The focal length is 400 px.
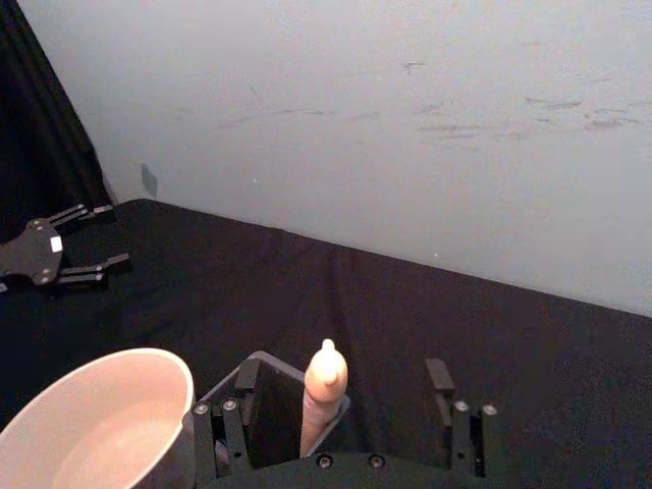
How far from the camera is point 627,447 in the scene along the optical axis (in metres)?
0.252

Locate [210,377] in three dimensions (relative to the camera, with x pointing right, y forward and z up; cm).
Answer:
(-10.5, 36.9, -12.2)

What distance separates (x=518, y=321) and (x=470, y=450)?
0.897ft

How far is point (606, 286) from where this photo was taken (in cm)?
35.5

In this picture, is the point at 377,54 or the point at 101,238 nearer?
the point at 377,54

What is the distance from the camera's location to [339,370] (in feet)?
0.501

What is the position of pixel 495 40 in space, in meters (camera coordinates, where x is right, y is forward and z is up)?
(0.136, 0.316, 0.163)

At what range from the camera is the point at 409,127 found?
1.310 feet

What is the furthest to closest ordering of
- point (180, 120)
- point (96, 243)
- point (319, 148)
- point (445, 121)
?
1. point (96, 243)
2. point (180, 120)
3. point (319, 148)
4. point (445, 121)

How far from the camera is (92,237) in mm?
728

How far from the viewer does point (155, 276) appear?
55.6cm

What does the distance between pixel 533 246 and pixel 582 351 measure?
0.105 m

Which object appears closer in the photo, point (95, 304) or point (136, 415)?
point (136, 415)

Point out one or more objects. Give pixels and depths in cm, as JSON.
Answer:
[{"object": "stirring spoon", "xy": [323, 392], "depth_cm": 15.4}]

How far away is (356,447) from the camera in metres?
0.286

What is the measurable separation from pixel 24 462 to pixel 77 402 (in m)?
0.045

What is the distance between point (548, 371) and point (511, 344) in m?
0.035

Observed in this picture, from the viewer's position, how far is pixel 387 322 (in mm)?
390
